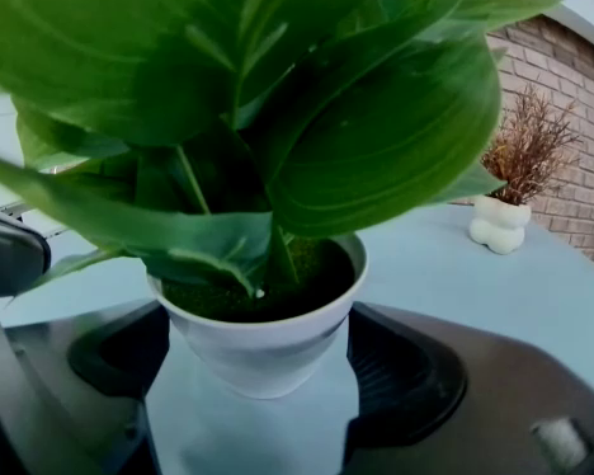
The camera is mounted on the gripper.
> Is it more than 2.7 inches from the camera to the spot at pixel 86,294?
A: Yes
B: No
A: Yes
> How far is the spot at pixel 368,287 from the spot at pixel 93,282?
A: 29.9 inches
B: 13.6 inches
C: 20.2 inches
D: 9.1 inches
B: 13.6 inches
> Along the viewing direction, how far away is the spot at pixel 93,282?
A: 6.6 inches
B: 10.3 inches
A: 6.6 inches
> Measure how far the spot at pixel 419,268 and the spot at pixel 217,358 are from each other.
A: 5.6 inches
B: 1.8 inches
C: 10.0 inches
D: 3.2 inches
C: 10.0 inches
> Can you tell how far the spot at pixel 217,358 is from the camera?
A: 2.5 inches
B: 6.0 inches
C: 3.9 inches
A: 2.5 inches
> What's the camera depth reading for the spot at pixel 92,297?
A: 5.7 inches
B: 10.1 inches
A: 5.7 inches
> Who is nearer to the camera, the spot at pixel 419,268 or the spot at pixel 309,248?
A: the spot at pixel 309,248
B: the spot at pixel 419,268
A: the spot at pixel 309,248
